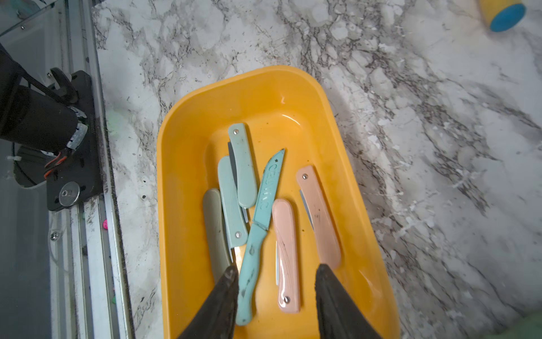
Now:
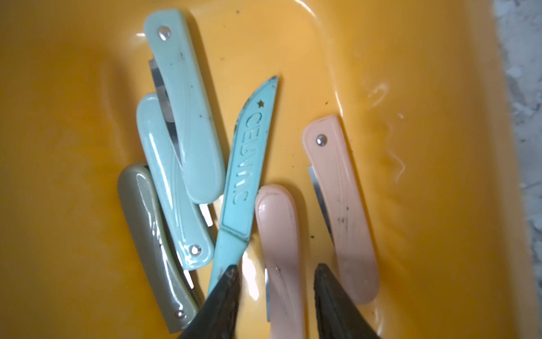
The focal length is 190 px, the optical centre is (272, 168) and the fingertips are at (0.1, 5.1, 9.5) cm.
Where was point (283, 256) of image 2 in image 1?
[286, 236]
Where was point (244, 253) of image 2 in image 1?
[265, 238]
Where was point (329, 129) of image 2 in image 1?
[309, 171]
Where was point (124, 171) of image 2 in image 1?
[207, 191]
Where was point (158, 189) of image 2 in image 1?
[223, 201]
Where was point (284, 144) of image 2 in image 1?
[287, 179]
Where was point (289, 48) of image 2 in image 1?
[289, 137]
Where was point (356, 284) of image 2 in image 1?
[327, 252]
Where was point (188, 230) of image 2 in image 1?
[236, 223]
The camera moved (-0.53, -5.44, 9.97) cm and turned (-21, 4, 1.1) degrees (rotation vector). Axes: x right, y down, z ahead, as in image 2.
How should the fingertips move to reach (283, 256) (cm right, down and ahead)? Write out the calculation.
Match in image 1: (286, 236)
Lens distortion: small
Corrected for the turn = (286, 236) rotated by (21, -4, -1.1) degrees = (273, 163)
Shift in y = 163 - 256 = -93 px
Pixels from centre = 163 - 168 = -5 px
Depth = (focal length * move down - pixels from centre * move ahead) / shift = (190 * (-5.44) - (-5) * 9.97) / (-93) = (-1033.6 - (-49.85)) / (-93) = -983.75 / (-93) = 10.6 cm
Right of the camera ≈ 0.6 cm
Down from the camera ≈ 4.6 cm
Offset = (right, down, depth) - fingertips = (0.6, 4.6, 10.6) - (0.1, 5.1, 9.5) = (0.5, -0.5, 1.1) cm
Would the fingertips close on that exact spot? maybe
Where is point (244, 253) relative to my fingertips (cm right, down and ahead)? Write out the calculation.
Match in image 1: (265, 238)
Lens distortion: small
Corrected for the turn = (265, 238) rotated by (21, -4, -1.1) degrees = (253, 166)
Shift in y = 166 - 253 = -87 px
Pixels from centre = 166 - 168 = -2 px
Depth = (focal length * move down - pixels from centre * move ahead) / shift = (190 * (-5.44) - (-2) * 9.97) / (-87) = (-1033.6 - (-19.94)) / (-87) = -1013.66 / (-87) = 11.7 cm
Right of the camera ≈ -1.7 cm
Down from the camera ≈ 4.9 cm
Offset = (right, down, depth) - fingertips = (-1.7, 4.9, 11.7) - (0.1, 5.1, 9.5) = (-1.8, -0.2, 2.2) cm
Would the fingertips close on that exact spot? no
